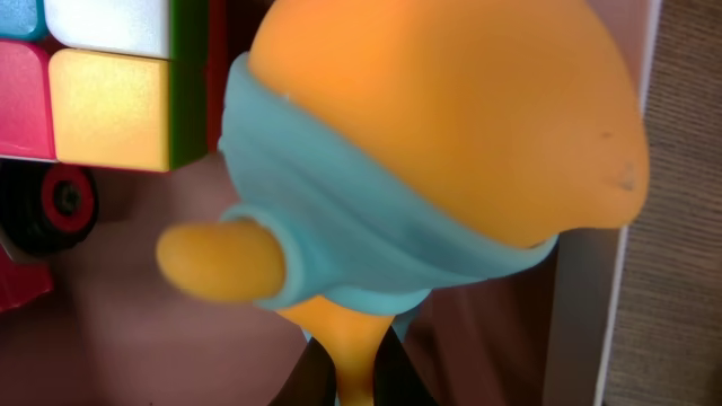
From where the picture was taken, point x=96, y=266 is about 136 mm away.
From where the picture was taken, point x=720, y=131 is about 150 mm away.
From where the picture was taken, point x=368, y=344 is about 77 mm away.
